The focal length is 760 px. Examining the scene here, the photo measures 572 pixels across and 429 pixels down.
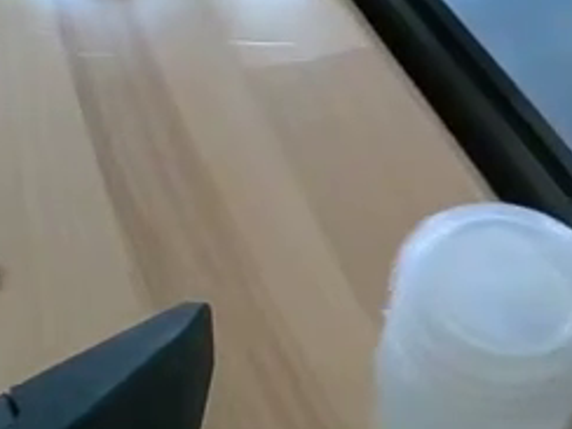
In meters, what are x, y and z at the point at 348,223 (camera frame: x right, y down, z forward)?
(0.017, 0.002, 0.198)

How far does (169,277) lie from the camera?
18.6cm

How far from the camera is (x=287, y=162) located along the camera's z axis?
21.3 cm

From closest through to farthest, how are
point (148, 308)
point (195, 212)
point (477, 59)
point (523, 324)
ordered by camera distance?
point (523, 324)
point (148, 308)
point (195, 212)
point (477, 59)

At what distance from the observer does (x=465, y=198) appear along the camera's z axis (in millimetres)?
204

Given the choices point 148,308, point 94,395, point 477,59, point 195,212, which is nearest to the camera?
point 94,395

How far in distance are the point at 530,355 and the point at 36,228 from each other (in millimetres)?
136

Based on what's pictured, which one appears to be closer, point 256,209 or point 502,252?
point 502,252

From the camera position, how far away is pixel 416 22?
0.252 metres

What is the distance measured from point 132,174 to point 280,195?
0.040 metres

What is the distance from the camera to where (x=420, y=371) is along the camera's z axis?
4.37 inches

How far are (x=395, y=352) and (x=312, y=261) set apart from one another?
7.4 centimetres

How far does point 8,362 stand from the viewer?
6.74 inches

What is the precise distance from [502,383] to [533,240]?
0.88 inches

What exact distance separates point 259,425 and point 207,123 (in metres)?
0.097

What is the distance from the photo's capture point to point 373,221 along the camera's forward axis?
19.8cm

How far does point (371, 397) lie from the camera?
0.163 meters

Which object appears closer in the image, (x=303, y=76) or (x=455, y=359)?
(x=455, y=359)

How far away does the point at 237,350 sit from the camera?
0.566 ft

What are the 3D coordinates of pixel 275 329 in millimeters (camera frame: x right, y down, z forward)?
(-2, 26, 176)

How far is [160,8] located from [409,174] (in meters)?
0.110

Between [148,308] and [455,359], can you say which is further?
[148,308]

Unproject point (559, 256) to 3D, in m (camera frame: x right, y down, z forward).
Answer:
(0.040, 0.006, 0.108)
